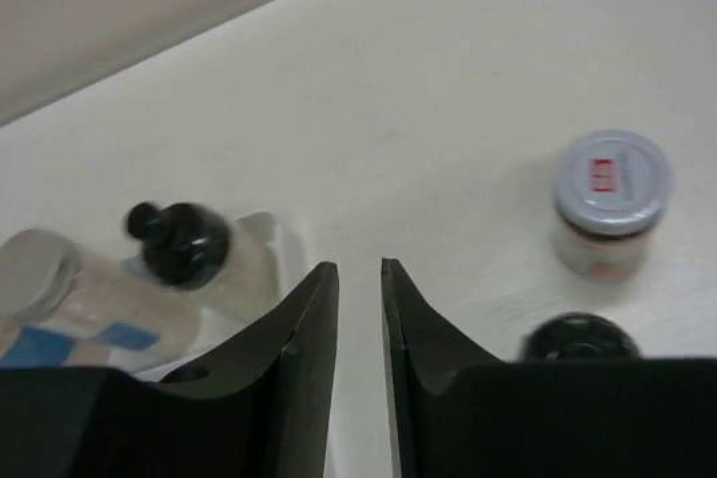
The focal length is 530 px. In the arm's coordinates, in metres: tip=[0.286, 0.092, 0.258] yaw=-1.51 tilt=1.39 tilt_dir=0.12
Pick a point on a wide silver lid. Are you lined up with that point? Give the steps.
Wide silver lid: at (31, 273)
Going straight down, the gripper lands at: (488, 397)
Offset right in the image ~ -0.243 m
Offset up in the image ~ 0.063 m
Image right, in the arm's axes = (cos(yaw), sin(yaw)) = (cos(-1.51), sin(-1.51)) = (0.061, -0.998)
Image up, in the arm's axes = (-sin(yaw), cos(yaw)) = (0.998, 0.061)
Move = offset right * image right + offset up * image up = -0.243 * (0.061, -0.998) + 0.063 * (0.998, 0.061) = (0.048, 0.246) m
New position = tip + move = (0.286, 0.092) + (0.048, 0.246) = (0.334, 0.338) m
Length of the move = sqrt(0.048**2 + 0.246**2) = 0.251 m
Lined up (within 0.02 m)? 0.251 >= 0.02, so no
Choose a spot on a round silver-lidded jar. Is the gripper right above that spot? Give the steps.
Round silver-lidded jar: at (616, 176)
Going straight down, the gripper lands at: (488, 397)
Offset right in the image ~ 0.096 m
Offset up in the image ~ 0.096 m
Image right, in the arm's axes = (cos(yaw), sin(yaw)) = (cos(-1.51), sin(-1.51)) = (0.061, -0.998)
Image up, in the arm's axes = (-sin(yaw), cos(yaw)) = (0.998, 0.061)
Move = offset right * image right + offset up * image up = 0.096 * (0.061, -0.998) + 0.096 * (0.998, 0.061) = (0.102, -0.090) m
New position = tip + move = (0.286, 0.092) + (0.102, -0.090) = (0.388, 0.002) m
Length of the move = sqrt(0.102**2 + (-0.090)**2) = 0.136 m
Lined up (within 0.02 m)? 0.136 >= 0.02, so no
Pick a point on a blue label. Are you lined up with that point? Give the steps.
Blue label: at (126, 337)
Going straight down, the gripper lands at: (488, 397)
Offset right in the image ~ -0.242 m
Offset up in the image ~ 0.045 m
Image right, in the arm's axes = (cos(yaw), sin(yaw)) = (cos(-1.51), sin(-1.51)) = (0.061, -0.998)
Image up, in the arm's axes = (-sin(yaw), cos(yaw)) = (0.998, 0.061)
Move = offset right * image right + offset up * image up = -0.242 * (0.061, -0.998) + 0.045 * (0.998, 0.061) = (0.030, 0.244) m
New position = tip + move = (0.286, 0.092) + (0.030, 0.244) = (0.316, 0.336) m
Length of the move = sqrt(0.030**2 + 0.244**2) = 0.246 m
Lined up (within 0.02 m)? 0.246 >= 0.02, so no
